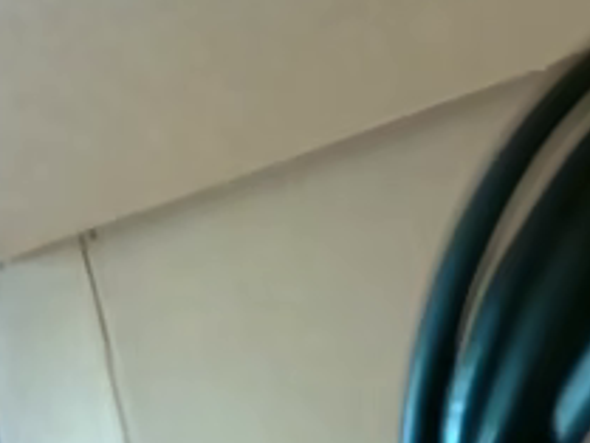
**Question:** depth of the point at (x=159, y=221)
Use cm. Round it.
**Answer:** About 117 centimeters from the camera.

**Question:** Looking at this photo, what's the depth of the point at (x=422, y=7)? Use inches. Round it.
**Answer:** I'd estimate 33 inches.

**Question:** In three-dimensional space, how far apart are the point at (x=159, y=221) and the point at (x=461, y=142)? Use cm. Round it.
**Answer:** Around 38 centimeters.

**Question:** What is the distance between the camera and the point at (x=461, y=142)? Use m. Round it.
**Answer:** Its depth is about 1.10 meters.

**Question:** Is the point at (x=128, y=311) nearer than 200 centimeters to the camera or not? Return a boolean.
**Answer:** True

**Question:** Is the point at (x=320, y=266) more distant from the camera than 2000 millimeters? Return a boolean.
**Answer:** False

